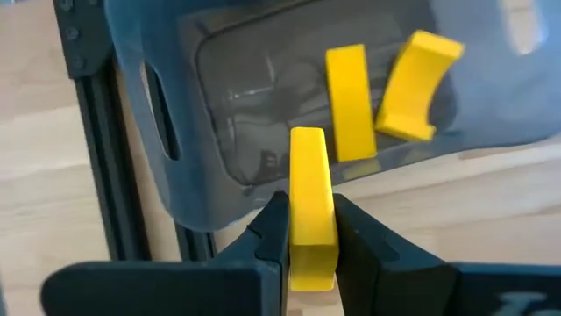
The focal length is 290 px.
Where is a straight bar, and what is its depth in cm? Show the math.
Pixel: (350, 101)
Opposite edges: (344, 46), (356, 159)
Size in pixels = √((356 − 344)² + (159 − 46)²) = 114 px
Physical size ≈ 7.6 cm
Depth = focal length × physical size ÷ size in pixels = 290 × 7.6 ÷ 114 = 19.3 cm
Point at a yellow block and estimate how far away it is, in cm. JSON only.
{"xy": [311, 206], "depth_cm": 9.0}
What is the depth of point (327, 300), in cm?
21.7
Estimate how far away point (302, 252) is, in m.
0.081
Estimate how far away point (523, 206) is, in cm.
20.1
